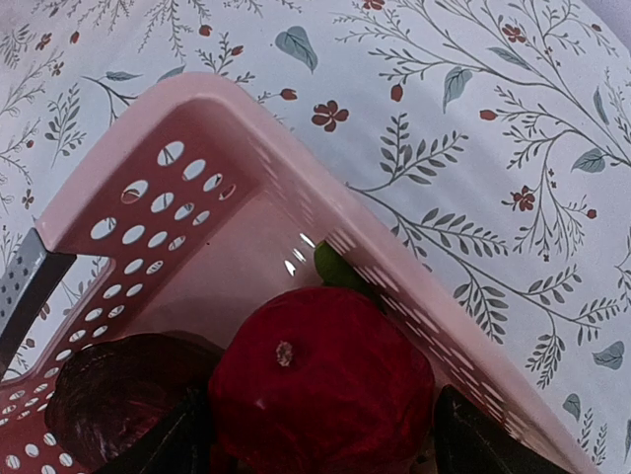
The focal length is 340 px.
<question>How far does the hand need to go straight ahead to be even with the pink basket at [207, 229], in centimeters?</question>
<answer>6.7 centimeters.</answer>
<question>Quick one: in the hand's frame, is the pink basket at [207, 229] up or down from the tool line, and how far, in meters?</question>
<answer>Up by 0.029 meters.</answer>
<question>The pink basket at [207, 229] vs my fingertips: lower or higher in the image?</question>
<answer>Higher.</answer>
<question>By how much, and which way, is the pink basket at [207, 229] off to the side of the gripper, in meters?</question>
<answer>Left by 0.049 meters.</answer>
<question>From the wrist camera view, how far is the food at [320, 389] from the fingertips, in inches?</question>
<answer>1.0 inches.</answer>
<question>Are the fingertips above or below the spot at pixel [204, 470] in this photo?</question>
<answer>Above.</answer>
